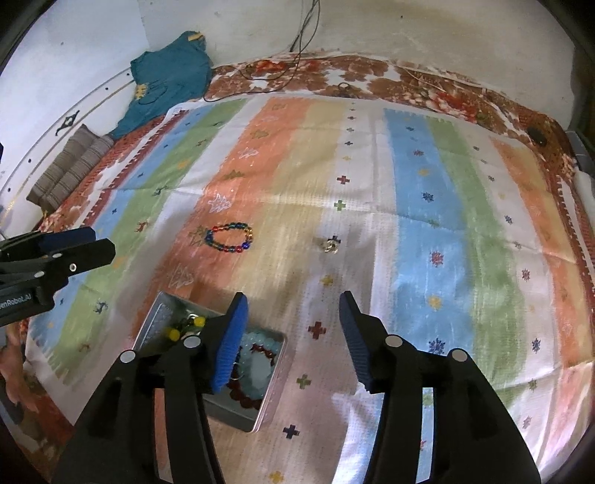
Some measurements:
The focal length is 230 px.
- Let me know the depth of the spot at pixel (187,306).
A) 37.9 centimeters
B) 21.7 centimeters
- B
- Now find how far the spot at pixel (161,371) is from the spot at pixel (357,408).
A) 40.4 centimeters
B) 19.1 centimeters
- B
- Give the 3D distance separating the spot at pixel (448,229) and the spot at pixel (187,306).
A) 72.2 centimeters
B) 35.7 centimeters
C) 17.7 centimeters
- B
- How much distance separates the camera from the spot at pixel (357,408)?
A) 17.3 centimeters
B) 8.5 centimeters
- A
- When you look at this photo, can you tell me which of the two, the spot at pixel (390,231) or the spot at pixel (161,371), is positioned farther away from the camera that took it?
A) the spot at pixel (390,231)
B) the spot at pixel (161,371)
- A
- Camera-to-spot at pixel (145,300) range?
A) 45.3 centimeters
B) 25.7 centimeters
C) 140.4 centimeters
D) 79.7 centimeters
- B
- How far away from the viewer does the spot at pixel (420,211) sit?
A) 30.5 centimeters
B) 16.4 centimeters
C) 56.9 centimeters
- A
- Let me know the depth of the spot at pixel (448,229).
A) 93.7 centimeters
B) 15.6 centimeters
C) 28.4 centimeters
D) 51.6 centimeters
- C
